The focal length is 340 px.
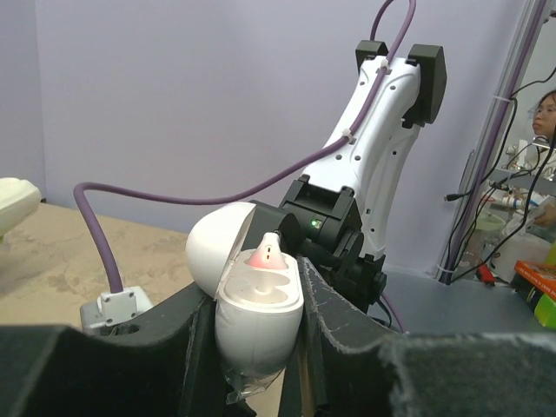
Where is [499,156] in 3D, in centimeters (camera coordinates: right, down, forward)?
(44.5, -11.2, 69.3)

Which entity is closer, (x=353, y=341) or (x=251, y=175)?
(x=353, y=341)

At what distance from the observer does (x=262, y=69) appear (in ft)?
2.396

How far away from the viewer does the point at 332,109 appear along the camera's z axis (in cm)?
73.6

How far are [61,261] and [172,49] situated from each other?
0.494m

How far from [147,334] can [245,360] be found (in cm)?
2.8

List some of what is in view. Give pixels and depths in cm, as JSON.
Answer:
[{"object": "open case", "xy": [260, 326], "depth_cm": 8.5}]

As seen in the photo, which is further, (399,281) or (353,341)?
(399,281)

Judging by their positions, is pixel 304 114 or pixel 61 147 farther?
pixel 61 147

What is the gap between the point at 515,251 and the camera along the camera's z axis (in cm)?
80.9

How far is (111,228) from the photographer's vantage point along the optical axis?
0.769 metres

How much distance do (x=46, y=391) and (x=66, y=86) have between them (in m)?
0.967

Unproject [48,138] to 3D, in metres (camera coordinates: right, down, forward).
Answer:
(-0.595, -0.184, 0.847)

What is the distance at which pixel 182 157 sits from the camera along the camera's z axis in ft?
2.664

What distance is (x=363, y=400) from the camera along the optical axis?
1.59 inches

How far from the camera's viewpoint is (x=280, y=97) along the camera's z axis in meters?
0.743

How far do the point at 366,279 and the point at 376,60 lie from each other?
0.285 meters

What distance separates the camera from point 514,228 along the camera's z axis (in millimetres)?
802
